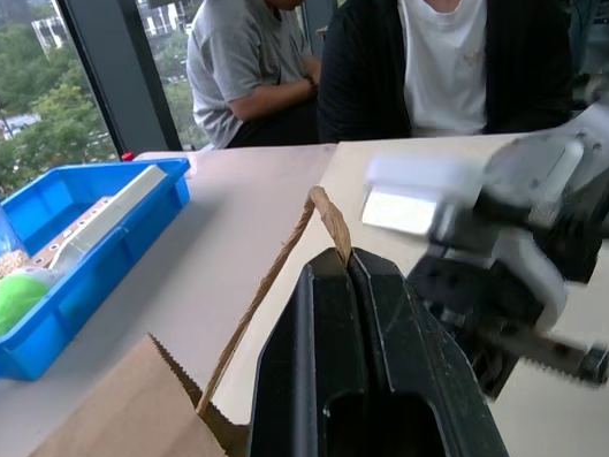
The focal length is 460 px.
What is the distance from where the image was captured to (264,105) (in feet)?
4.30

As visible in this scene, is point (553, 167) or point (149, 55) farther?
point (149, 55)

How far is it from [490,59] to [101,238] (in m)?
0.76

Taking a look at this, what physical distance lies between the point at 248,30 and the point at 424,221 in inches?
46.99

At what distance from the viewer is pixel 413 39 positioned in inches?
34.07

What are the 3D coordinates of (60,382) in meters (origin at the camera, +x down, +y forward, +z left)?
(0.135, 0.391, 0.213)

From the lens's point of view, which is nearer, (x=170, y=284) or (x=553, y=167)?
(x=553, y=167)

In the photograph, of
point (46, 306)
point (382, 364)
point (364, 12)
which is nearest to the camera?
point (382, 364)

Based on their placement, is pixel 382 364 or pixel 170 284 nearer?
pixel 382 364

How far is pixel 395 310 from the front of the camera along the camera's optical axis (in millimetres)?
69

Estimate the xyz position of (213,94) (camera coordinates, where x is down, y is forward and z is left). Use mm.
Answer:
(-392, 1351, 269)

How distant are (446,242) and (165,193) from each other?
1.489ft

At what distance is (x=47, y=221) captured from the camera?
630 mm

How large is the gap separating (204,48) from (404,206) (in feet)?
4.00

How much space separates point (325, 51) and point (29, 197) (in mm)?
598

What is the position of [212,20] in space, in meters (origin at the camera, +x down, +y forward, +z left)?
(-0.553, 1.220, 0.245)

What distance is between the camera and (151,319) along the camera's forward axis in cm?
44.0

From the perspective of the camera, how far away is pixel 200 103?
139.5 cm

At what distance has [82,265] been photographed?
43.0 cm

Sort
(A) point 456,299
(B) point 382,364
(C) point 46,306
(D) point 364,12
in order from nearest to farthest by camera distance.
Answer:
1. (B) point 382,364
2. (A) point 456,299
3. (C) point 46,306
4. (D) point 364,12

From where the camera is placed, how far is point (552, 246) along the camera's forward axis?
0.668 feet

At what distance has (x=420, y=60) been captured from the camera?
2.865 feet

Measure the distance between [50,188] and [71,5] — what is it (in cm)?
71.7
